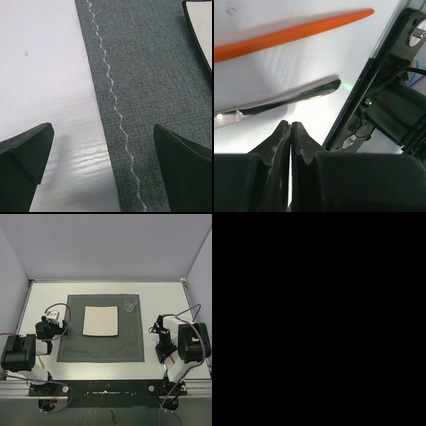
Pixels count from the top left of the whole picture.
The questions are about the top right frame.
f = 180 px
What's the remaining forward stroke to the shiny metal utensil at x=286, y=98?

0.013 metres

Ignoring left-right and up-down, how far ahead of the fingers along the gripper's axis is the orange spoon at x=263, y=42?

0.007 metres

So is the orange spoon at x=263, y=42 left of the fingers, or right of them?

left

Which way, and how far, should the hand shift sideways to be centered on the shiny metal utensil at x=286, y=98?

0.004 metres left

